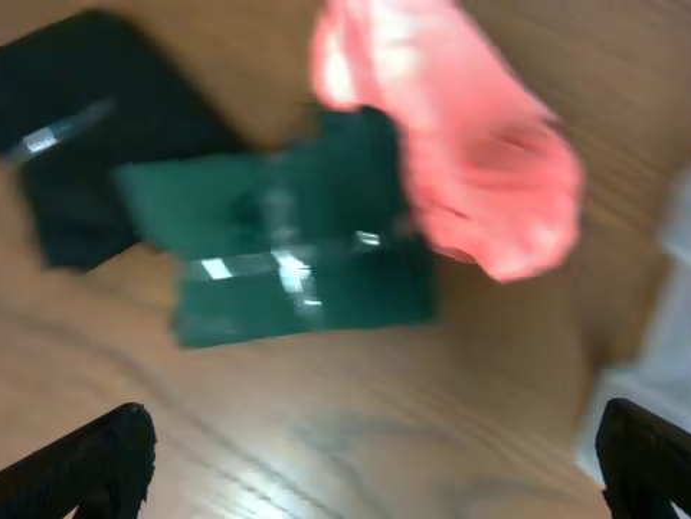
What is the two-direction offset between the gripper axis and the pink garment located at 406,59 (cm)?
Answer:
right 2.7 centimetres, up 5.5 centimetres
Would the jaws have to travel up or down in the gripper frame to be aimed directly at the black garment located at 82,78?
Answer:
up
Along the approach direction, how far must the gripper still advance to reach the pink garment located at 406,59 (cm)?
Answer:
around 26.7 centimetres
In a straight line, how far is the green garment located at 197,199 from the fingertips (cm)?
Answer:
around 21.2 centimetres
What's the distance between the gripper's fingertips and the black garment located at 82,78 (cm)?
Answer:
around 33.9 centimetres
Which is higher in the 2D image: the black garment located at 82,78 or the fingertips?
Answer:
the black garment located at 82,78
